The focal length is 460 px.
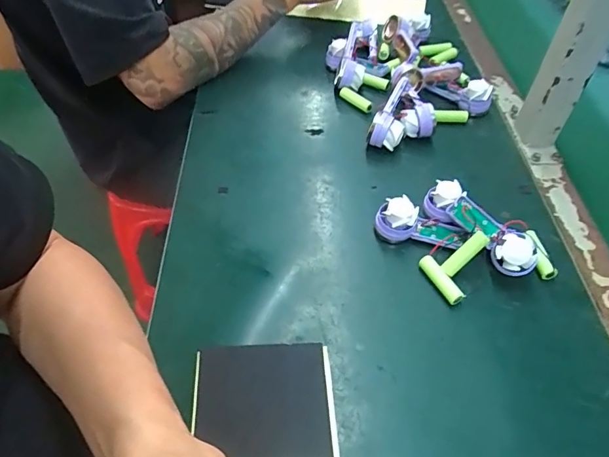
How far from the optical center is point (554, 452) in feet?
1.109

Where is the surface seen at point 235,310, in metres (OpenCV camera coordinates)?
(-0.061, 0.073, 0.406)

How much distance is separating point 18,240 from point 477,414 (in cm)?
36.1

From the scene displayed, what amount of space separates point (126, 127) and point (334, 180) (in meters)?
0.384

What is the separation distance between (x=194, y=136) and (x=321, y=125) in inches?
6.46

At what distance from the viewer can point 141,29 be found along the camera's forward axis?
0.579 meters

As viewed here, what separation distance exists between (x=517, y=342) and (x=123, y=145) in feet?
2.125

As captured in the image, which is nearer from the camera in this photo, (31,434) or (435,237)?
(31,434)

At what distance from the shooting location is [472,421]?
35.3 cm

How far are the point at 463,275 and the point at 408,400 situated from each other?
13.1 centimetres

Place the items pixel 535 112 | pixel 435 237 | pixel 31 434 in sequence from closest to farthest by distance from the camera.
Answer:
pixel 31 434, pixel 435 237, pixel 535 112

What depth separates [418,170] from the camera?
1.762 ft

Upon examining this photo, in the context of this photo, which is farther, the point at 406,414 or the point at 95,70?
the point at 95,70

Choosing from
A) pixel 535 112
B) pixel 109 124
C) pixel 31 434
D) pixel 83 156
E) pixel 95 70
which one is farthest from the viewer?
pixel 83 156

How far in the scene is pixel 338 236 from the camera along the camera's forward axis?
18.93 inches

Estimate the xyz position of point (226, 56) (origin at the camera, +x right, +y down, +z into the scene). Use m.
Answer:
(-0.113, -0.249, 0.661)

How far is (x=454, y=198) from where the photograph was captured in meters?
0.465

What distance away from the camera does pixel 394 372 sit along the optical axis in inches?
14.80

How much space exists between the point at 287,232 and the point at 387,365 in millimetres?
172

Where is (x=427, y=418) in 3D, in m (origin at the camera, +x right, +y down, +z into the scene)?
(0.096, 0.148, 0.356)

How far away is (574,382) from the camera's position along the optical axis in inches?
14.61

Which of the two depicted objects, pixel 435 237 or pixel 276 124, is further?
pixel 276 124

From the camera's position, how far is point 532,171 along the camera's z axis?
0.528 m
